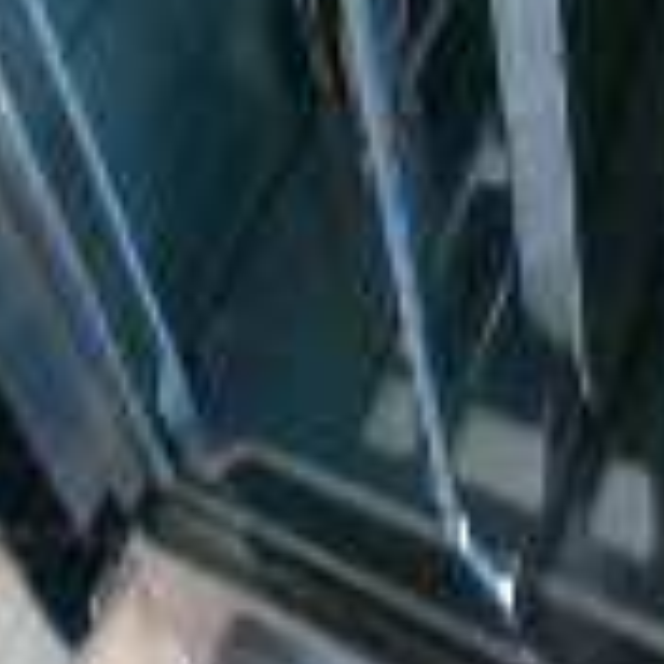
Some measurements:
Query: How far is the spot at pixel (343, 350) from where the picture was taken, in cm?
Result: 20.3 centimeters
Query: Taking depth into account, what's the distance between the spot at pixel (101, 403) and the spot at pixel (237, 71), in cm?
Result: 7.3 centimeters
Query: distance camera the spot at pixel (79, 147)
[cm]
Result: 16.8 centimeters
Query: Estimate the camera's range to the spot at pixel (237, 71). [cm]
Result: 22.5 centimeters
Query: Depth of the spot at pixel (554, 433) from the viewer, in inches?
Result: 7.0 inches
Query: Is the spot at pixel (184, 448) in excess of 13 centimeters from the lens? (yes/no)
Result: Yes
